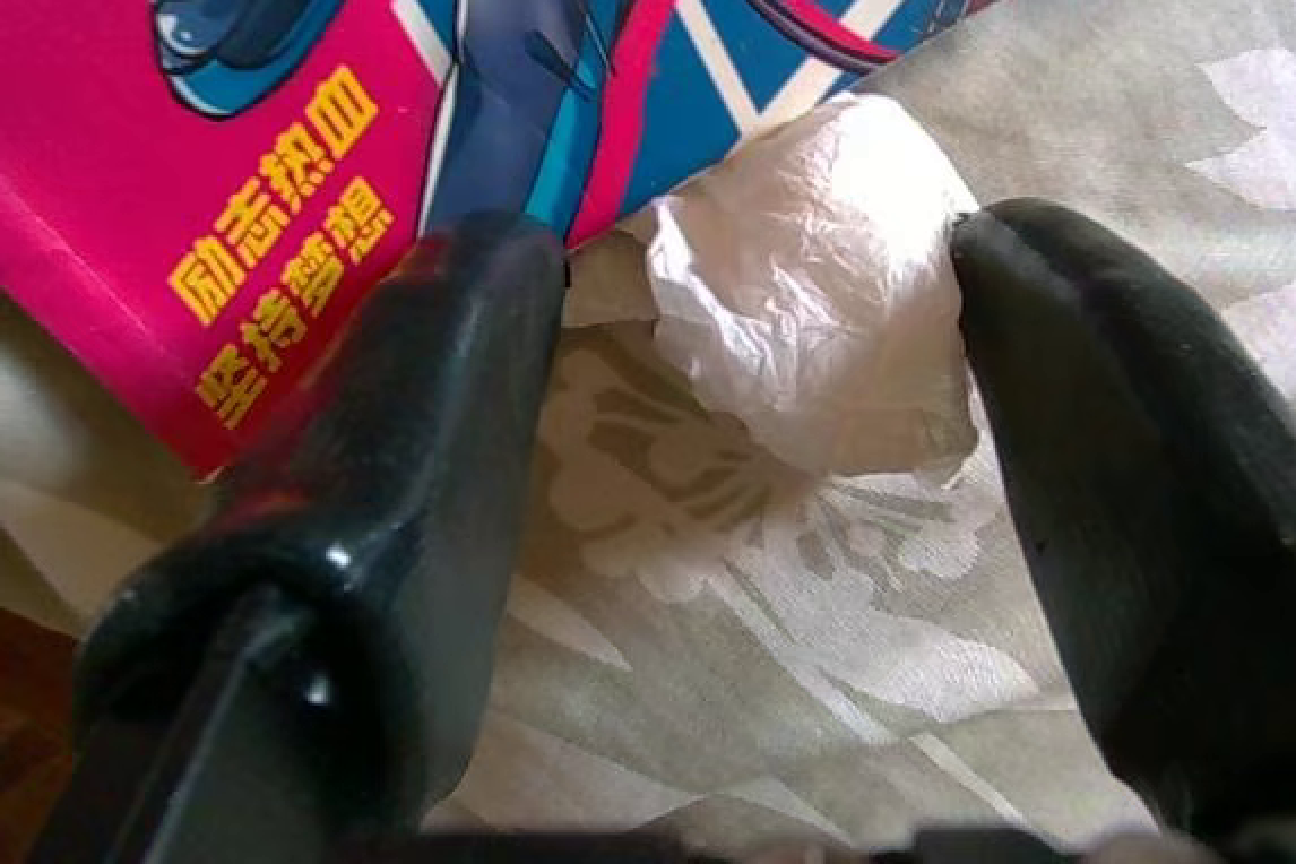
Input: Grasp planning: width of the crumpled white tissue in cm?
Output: 3.3
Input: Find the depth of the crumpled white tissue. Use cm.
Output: 9.6
